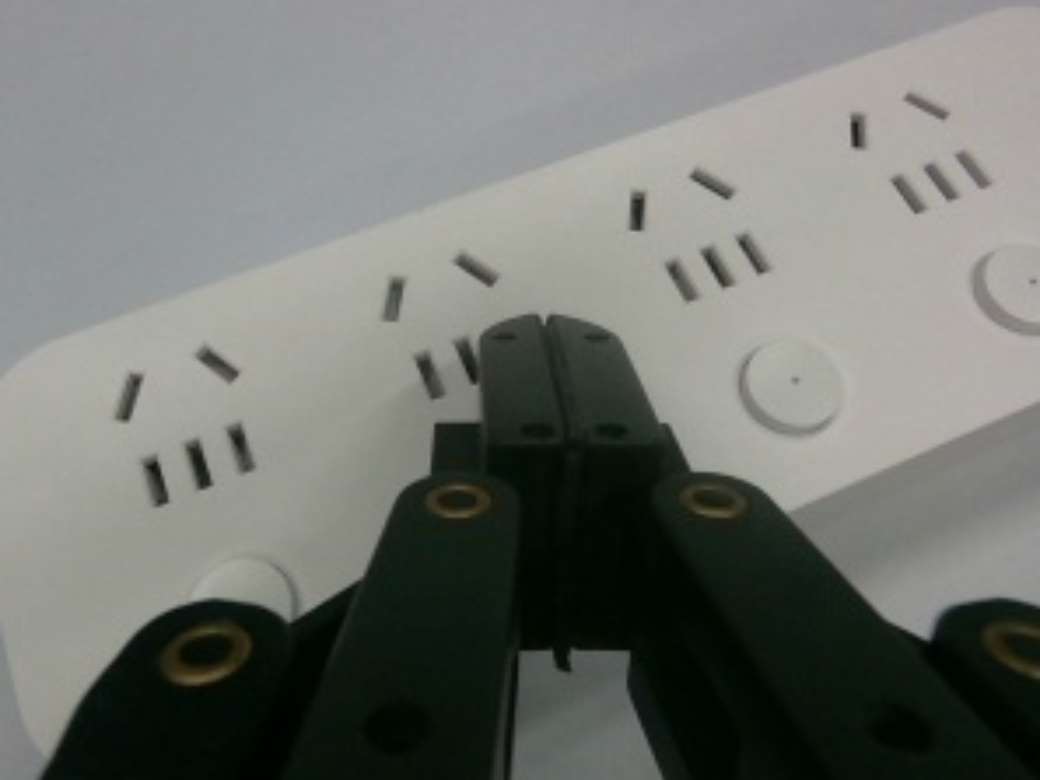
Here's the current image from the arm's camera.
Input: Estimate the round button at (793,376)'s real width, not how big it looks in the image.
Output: 1.5 cm.
